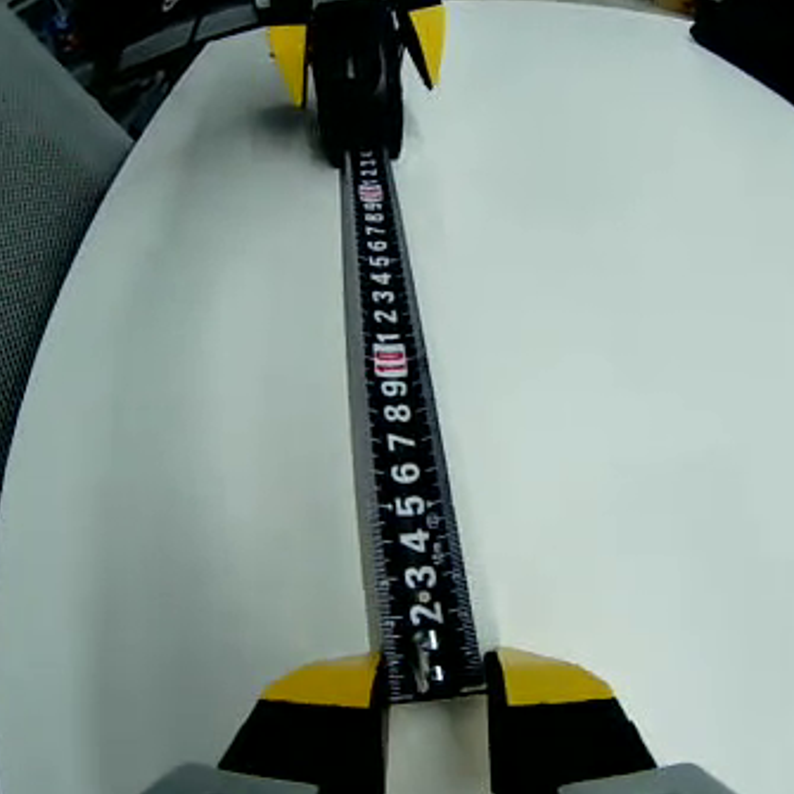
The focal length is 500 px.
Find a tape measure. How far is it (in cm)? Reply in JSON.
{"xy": [415, 577], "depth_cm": 12.8}
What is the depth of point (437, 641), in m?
0.120
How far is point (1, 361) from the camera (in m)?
0.197
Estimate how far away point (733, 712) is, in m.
0.109
